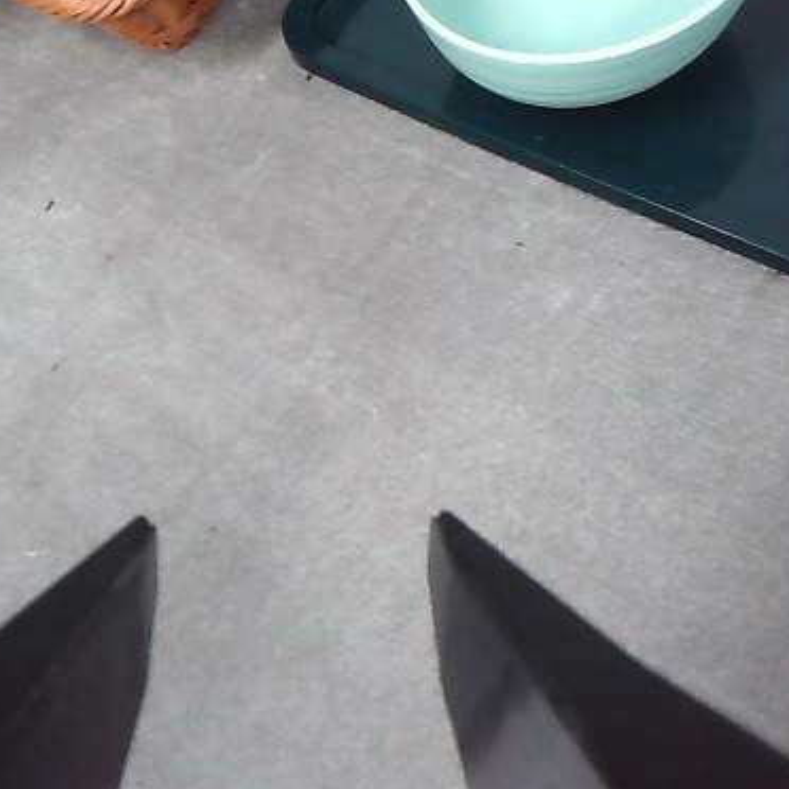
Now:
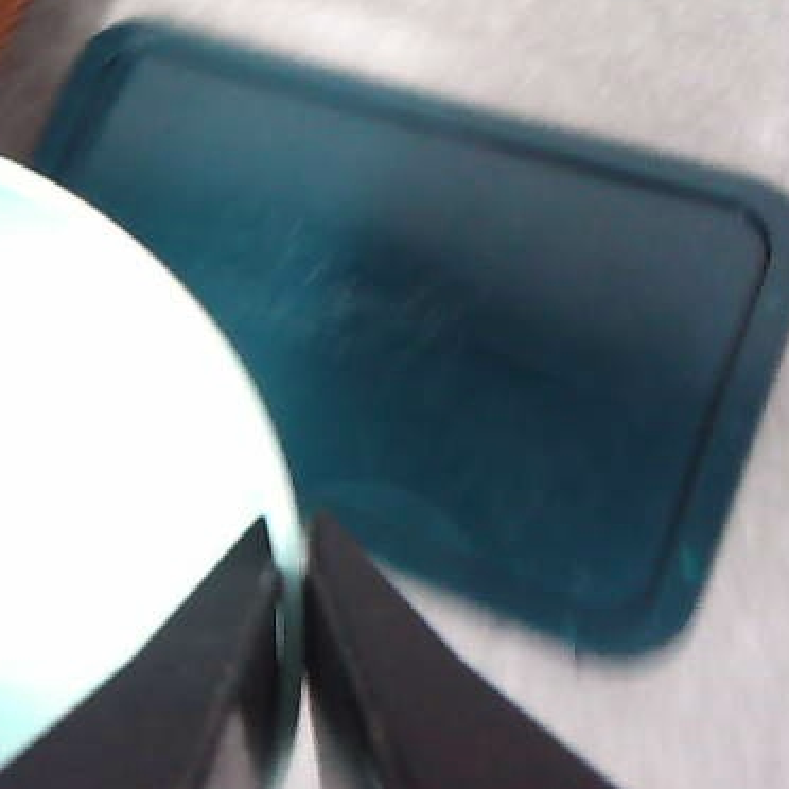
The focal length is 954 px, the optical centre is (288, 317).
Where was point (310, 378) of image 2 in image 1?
hidden
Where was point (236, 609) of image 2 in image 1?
on the gripper
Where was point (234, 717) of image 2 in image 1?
on the gripper
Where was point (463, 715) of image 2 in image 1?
on the gripper
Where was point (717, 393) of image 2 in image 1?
out of view
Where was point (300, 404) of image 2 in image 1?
hidden
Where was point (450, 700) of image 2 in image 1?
on the gripper
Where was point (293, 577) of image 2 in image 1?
on the gripper
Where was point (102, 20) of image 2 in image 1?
out of view
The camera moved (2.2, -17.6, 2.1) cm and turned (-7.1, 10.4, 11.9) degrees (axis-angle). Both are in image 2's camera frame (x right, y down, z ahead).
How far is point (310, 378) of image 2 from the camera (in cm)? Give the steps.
Match in image 1: hidden, so can't triangulate
Estimated depth ~ 32.5 cm
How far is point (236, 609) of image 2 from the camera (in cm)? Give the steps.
Match in image 1: it moves with the camera, so can't triangulate
Estimated depth ~ 9.5 cm
